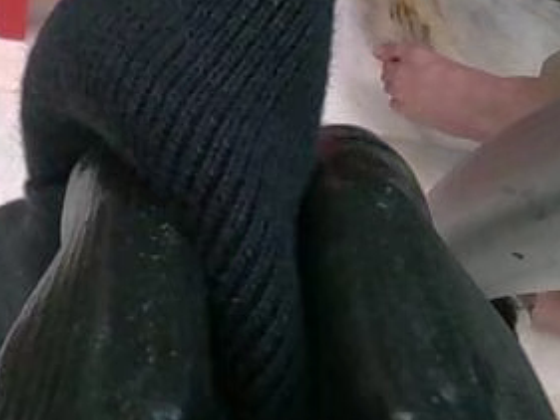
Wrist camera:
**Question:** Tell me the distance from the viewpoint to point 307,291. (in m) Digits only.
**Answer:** 0.069

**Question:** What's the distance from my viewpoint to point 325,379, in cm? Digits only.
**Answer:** 6.5

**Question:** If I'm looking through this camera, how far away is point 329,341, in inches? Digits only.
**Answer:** 2.6

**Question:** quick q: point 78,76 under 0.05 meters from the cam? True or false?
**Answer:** False

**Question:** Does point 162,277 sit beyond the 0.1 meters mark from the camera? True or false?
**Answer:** False

